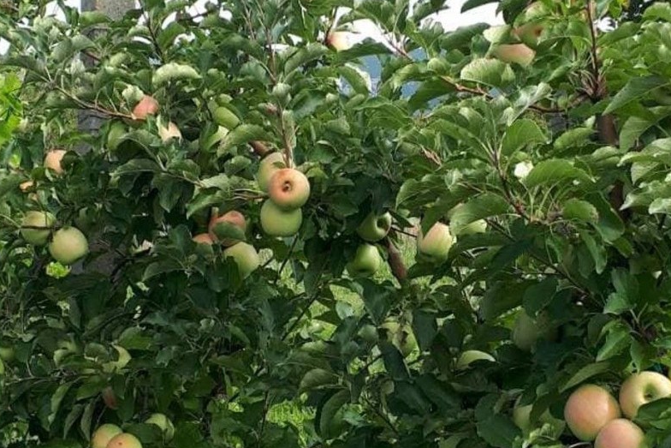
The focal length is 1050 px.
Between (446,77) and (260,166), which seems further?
(260,166)

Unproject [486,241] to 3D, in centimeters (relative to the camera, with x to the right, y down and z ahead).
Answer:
(21, 2, 143)

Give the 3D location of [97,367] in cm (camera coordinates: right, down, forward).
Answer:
(-47, 28, 208)

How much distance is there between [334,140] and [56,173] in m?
0.73

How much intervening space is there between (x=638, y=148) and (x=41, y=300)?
1.42 metres

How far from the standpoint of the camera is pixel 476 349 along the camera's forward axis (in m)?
1.77

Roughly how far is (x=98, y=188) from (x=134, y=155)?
0.12m

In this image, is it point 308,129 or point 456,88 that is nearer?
point 456,88

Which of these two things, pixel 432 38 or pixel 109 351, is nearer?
pixel 432 38

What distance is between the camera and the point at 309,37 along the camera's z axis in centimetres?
216

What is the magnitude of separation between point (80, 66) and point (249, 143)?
0.35 metres

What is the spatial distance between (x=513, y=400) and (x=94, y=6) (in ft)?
5.23

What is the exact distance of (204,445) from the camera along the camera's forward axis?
201cm

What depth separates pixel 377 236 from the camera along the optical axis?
1.95 m

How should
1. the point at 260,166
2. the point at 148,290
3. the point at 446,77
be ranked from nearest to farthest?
1. the point at 446,77
2. the point at 260,166
3. the point at 148,290

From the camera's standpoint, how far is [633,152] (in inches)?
53.4

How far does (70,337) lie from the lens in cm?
221

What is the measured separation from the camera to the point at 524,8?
5.30ft

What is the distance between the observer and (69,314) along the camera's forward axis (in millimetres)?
2214

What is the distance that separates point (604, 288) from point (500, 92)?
0.32m

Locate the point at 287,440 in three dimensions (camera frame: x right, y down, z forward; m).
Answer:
(-0.09, 0.42, 2.06)

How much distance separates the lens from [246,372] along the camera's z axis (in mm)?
2016

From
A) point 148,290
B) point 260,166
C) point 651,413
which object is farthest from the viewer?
point 148,290
